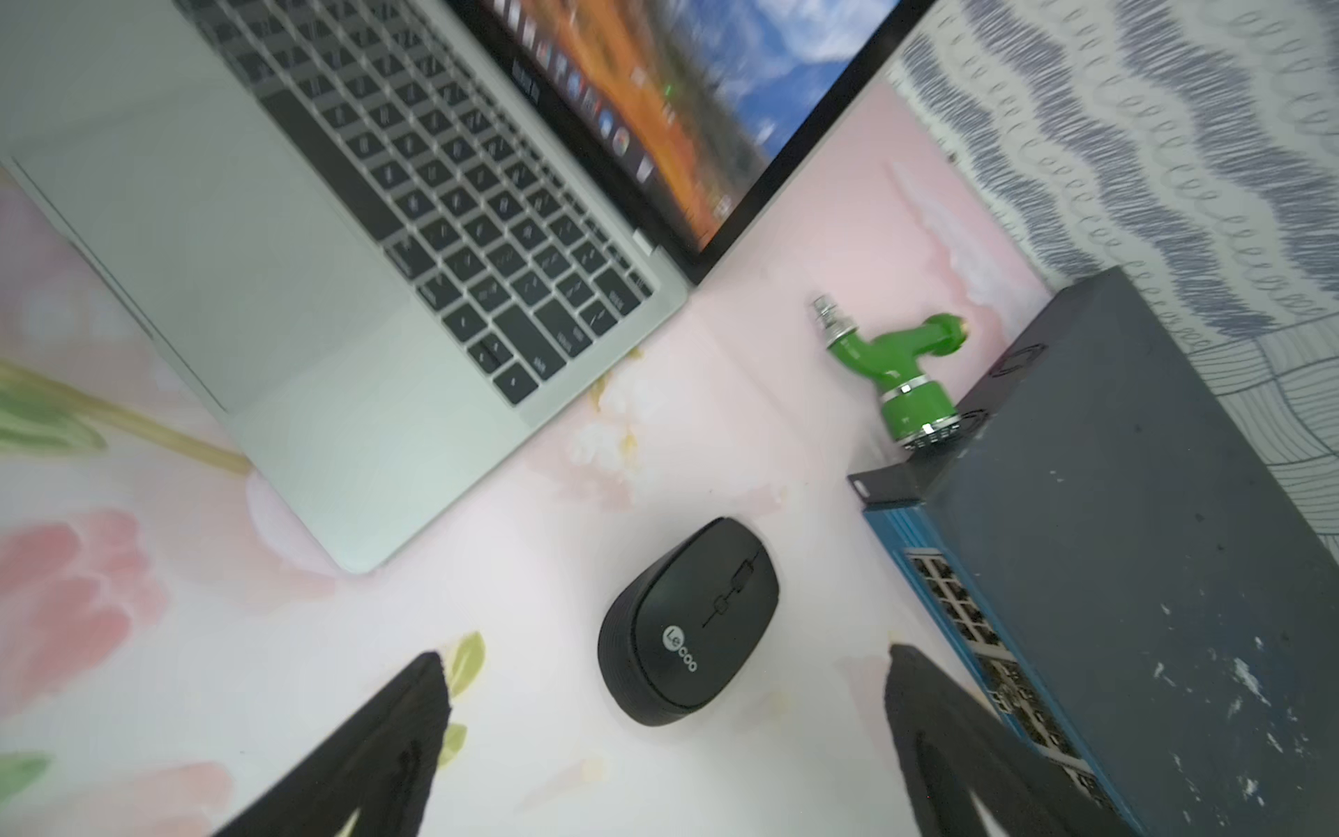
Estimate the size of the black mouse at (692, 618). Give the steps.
Actual span ≈ 9.8 cm
Opposite edges: (613, 698), (763, 548)
Span in the image = √((763 − 613)² + (698 − 548)²) = 212 px
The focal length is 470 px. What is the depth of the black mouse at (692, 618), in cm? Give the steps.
Distance from the camera = focal length × actual span / span in the image = 470 × 9.8 / 212 = 21.7 cm
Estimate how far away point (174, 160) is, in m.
0.215
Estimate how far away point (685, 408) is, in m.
0.270
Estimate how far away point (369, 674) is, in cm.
19.6
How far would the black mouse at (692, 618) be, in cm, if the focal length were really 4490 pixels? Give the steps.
Distance from the camera = focal length × actual span / span in the image = 4490 × 9.8 / 212 = 207.6 cm
